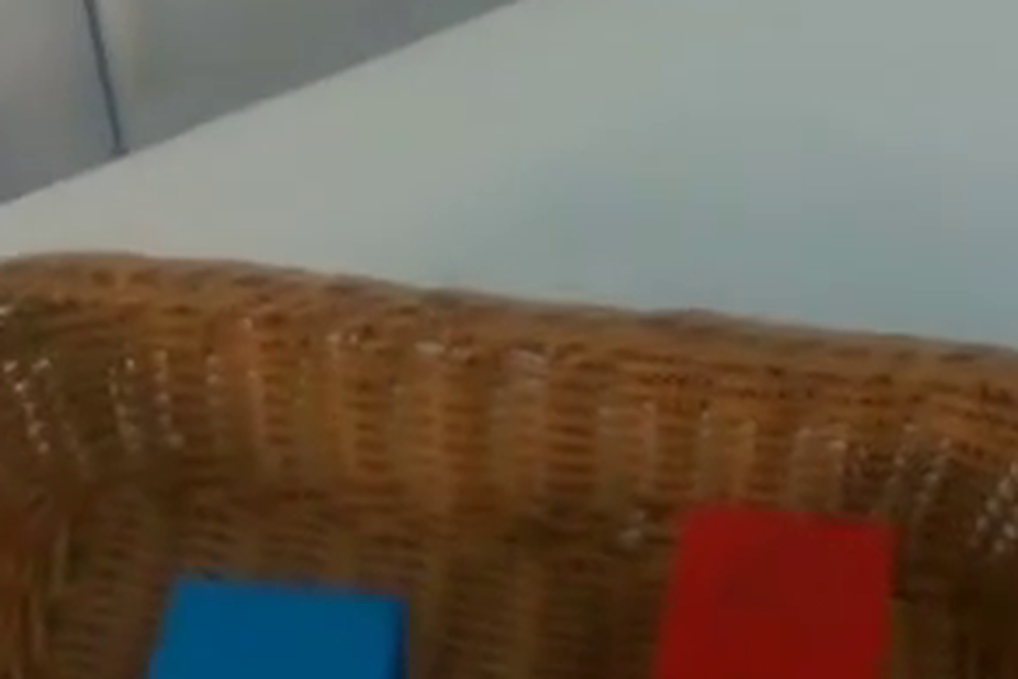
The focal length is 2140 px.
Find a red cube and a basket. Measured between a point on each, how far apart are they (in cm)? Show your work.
Red cube: at (778, 600), depth: about 47.2 cm
Basket: at (78, 428), depth: about 53.0 cm
Offset in the image plane: about 17.6 cm
Depth offset = 53.0 - 47.2 = 5.8 cm
Distance = sqrt(offset in the image plane^2 + depth offset^2) = sqrt(17.6^2 + 5.8^2) = 18.5 cm
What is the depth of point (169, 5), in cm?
64.0
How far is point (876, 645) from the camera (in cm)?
46.6
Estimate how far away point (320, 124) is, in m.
0.65
